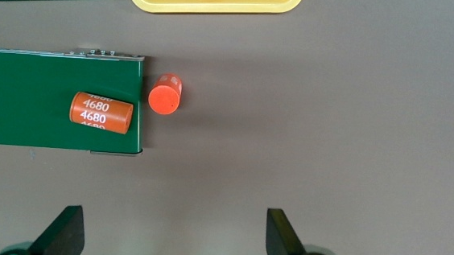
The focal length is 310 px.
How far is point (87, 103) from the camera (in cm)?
45.4
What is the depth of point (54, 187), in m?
0.601
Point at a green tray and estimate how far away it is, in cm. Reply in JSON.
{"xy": [2, 96], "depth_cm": 46.9}
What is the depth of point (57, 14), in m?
0.500
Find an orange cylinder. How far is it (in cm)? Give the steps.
Pixel: (95, 111)
Edge pixels: (71, 105), (130, 120)
Size in the image = √((130 - 71)² + (120 - 105)²) = 61 px
True size ≈ 8.8 cm
Distance = focal length × true size / size in the image = 310 × 8.8 / 61 = 44.7 cm
